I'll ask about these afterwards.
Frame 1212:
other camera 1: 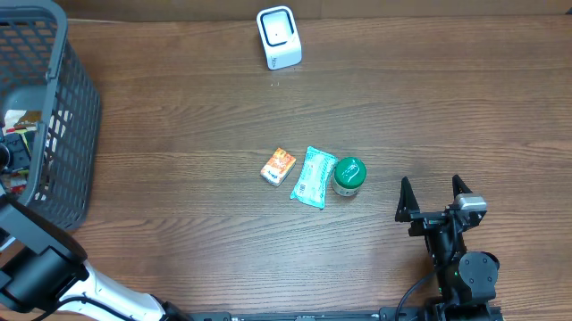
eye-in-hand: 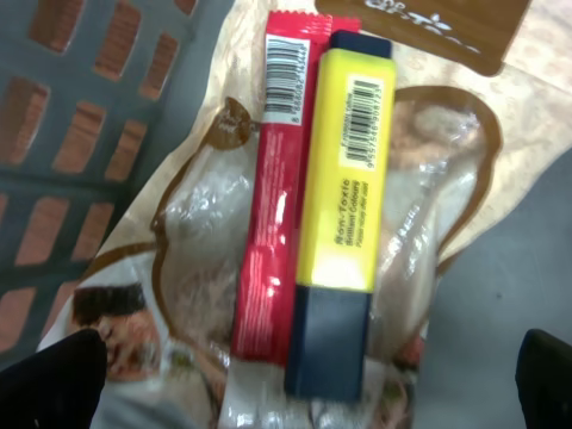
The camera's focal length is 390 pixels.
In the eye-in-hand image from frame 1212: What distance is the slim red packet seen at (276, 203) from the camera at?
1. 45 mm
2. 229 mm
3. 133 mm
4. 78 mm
3
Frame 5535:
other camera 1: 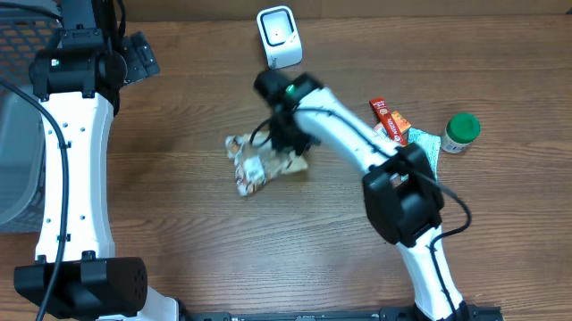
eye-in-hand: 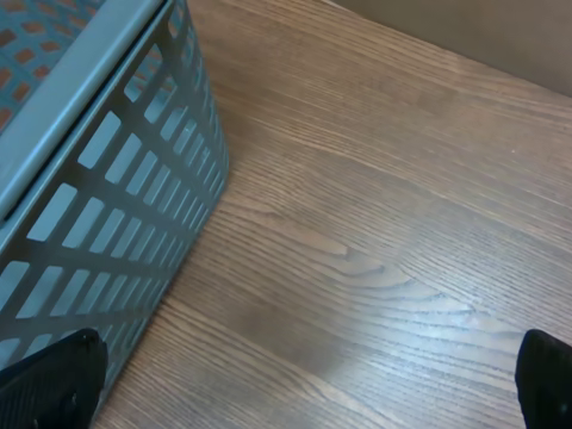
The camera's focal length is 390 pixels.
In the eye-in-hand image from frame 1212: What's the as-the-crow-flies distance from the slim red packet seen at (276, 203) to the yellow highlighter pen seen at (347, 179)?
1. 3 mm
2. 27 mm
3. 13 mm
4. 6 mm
2
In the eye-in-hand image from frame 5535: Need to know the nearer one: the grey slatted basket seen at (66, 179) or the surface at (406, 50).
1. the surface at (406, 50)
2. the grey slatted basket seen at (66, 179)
2
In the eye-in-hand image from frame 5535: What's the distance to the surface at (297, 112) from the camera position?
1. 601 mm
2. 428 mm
2
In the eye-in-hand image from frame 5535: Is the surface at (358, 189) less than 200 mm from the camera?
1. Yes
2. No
2
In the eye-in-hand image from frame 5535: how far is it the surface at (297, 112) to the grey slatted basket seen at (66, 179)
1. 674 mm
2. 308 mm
2
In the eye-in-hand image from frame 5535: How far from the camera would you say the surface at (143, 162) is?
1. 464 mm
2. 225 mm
2
